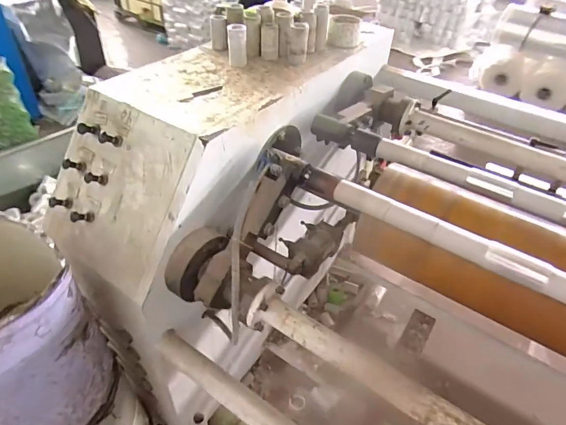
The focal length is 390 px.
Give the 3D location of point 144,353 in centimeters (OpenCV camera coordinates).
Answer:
(-29.6, 30.1, 84.4)

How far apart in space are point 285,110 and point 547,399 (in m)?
1.34

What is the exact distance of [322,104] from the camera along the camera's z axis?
0.96 metres

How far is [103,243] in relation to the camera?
0.75 m

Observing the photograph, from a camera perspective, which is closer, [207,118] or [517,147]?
[207,118]

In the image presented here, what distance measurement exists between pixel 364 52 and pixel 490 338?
44.81 inches

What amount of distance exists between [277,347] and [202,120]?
87.7 centimetres

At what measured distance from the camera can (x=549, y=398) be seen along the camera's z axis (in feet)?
4.42

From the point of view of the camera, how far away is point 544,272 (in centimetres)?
56.5

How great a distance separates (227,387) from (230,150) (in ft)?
1.43

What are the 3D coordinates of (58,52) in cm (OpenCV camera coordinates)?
(-139.5, -99.5, 245.1)

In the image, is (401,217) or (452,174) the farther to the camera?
(452,174)

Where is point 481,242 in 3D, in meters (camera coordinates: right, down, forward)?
(0.301, 0.046, 0.599)

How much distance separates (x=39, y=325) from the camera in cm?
59.3

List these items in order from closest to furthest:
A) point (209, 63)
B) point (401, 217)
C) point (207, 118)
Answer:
point (401, 217), point (207, 118), point (209, 63)

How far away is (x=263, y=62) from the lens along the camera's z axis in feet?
3.03

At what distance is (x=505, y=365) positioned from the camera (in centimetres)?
143.6

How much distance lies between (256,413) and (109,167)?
0.53 meters

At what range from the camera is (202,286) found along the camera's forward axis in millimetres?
700

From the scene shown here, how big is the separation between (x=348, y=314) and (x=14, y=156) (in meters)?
1.70

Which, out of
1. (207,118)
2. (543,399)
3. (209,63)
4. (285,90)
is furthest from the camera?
(543,399)

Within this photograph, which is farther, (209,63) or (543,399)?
(543,399)

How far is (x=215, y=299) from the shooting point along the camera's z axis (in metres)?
0.70
